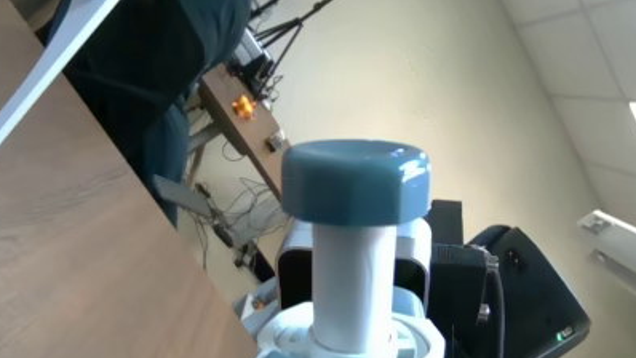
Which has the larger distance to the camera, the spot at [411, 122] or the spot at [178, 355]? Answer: the spot at [411, 122]
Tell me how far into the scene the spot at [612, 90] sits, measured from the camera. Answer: 345 cm
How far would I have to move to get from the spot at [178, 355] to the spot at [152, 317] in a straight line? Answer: 6 cm
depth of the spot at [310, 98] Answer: 395 cm
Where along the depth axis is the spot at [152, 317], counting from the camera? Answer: 67 cm
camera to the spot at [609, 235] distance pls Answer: 351 cm
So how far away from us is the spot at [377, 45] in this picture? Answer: 397 cm
